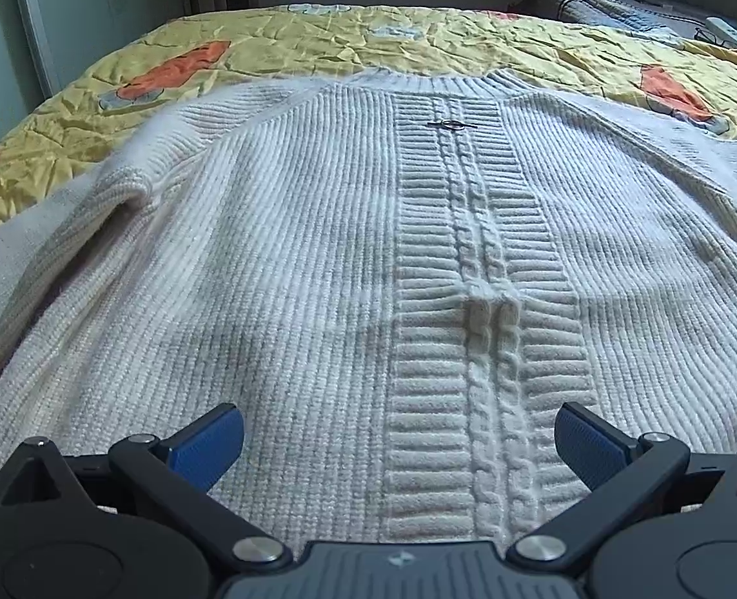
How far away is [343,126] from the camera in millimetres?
356

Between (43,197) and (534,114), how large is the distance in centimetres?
41.2

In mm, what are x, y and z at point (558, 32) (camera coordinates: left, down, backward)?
(-288, -413, -619)

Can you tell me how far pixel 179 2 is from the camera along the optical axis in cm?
128.8

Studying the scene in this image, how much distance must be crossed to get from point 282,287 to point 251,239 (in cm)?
4.2

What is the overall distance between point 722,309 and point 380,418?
0.192 meters

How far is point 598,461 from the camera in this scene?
10.5 cm

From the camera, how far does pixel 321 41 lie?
54.6 centimetres

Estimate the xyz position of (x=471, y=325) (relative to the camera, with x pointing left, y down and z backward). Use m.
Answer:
(-0.045, 0.012, -0.209)

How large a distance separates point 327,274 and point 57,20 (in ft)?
3.389

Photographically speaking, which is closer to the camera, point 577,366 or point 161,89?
point 577,366

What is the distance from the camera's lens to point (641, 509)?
68 mm

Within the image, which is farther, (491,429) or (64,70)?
(64,70)

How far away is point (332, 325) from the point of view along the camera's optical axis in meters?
0.214

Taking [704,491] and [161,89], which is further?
[161,89]

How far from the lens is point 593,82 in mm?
457

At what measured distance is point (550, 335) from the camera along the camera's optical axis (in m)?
0.205
